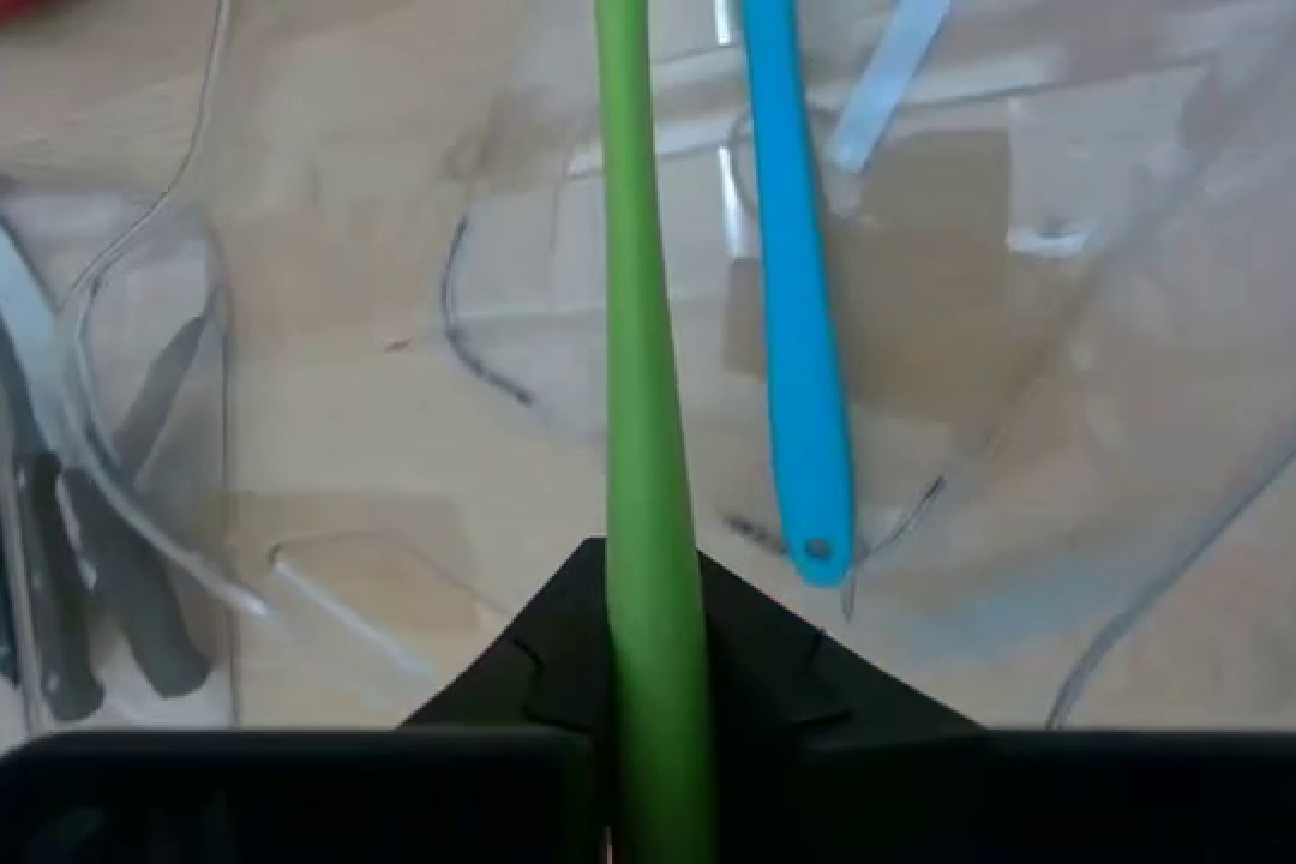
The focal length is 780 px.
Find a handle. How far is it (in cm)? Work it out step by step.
Position in the image: (123, 562)
Endpoints: (65, 473), (197, 688)
Apparent span = √((197 − 65)² + (688 − 473)²) = 252 px
True span ≈ 10.2 cm
Depth = focal length × true span / apparent span = 780 × 10.2 / 252 = 31.6 cm
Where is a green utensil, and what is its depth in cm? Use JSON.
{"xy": [661, 706], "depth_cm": 7.2}
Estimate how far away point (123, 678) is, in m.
0.340
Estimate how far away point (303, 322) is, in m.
0.252
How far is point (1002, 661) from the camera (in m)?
0.189
